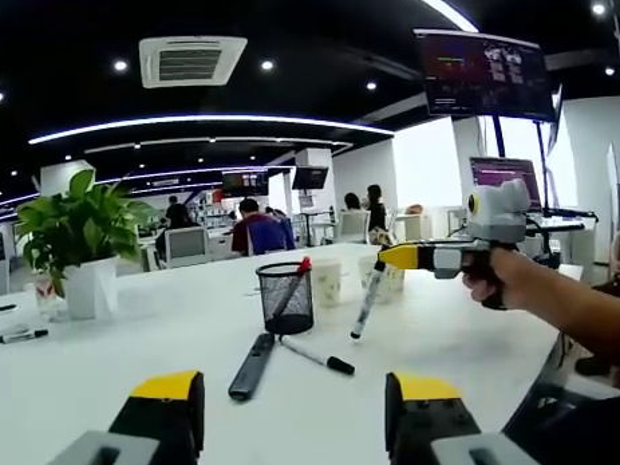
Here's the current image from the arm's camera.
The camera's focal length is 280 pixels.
### Could you check which is nearer to the camera, the spot at pixel <312, 107> or the spot at pixel <239, 164>?
The spot at pixel <312, 107>

### Give me the depth of the spot at pixel <521, 196>. (Unit: cm)
About 25.6cm

### Say which is more distant from the camera: the spot at pixel <426, 224> or the spot at pixel <47, 237>.
The spot at pixel <426, 224>

### Is the spot at pixel <433, 282> less than 30cm out from the lens?
No

### In this picture, how far from the camera is the spot at pixel <154, 358> in cm?
About 32.8cm

